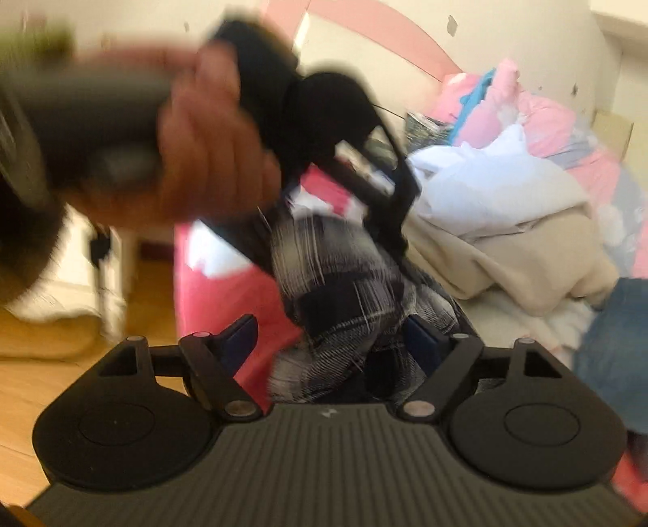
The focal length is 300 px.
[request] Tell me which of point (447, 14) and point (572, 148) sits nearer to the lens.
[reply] That would be point (572, 148).
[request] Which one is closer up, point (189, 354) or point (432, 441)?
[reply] Point (432, 441) is nearer.
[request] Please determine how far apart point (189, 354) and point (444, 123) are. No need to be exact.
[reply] Around 84 centimeters, point to point.
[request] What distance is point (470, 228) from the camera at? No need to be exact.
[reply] Depth: 30 centimeters.
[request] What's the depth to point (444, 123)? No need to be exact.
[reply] Point (444, 123) sits about 73 centimeters away.
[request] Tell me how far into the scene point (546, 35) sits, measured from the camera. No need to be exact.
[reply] That's 98 centimeters.
